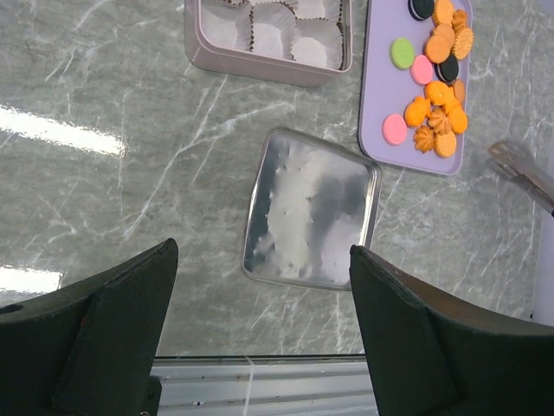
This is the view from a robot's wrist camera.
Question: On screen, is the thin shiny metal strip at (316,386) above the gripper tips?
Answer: No.

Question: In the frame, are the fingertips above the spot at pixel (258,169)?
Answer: No.

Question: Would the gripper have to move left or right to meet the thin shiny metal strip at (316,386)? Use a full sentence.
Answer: With the gripper as reference, the thin shiny metal strip at (316,386) sits to the right.

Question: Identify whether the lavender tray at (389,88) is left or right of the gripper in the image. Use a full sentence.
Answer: The side of the gripper that the lavender tray at (389,88) is on is the right.

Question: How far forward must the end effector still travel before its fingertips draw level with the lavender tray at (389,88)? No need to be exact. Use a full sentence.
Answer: The forward offset of the lavender tray at (389,88) from the gripper's fingertips along the tool axis is 0.37 m.

